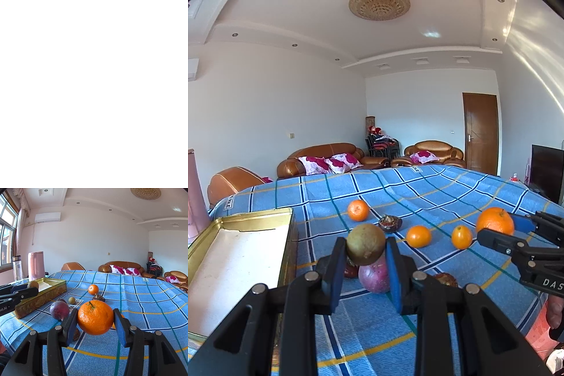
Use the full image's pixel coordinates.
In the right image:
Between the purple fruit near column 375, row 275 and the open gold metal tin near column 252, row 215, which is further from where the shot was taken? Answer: The open gold metal tin, I'd say.
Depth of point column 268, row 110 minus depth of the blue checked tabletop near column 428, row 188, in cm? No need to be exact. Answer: It's 170 centimeters deeper.
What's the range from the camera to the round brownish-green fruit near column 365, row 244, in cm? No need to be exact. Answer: Somewhere near 10 centimeters.
